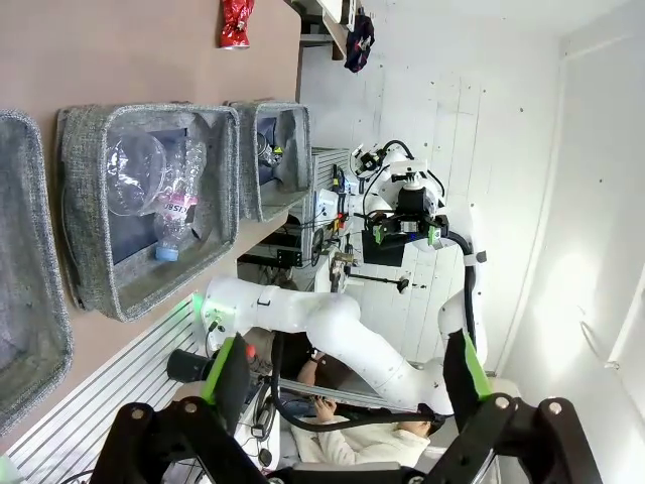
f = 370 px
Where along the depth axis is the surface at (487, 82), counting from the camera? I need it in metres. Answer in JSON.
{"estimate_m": 2.99}
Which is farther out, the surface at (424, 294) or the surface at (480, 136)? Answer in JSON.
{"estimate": "surface at (424, 294)"}
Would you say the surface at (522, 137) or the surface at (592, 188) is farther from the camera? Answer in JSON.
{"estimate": "surface at (522, 137)"}
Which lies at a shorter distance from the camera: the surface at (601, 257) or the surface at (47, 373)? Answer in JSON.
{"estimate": "surface at (47, 373)"}
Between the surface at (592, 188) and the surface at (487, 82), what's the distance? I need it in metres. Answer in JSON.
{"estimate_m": 1.42}
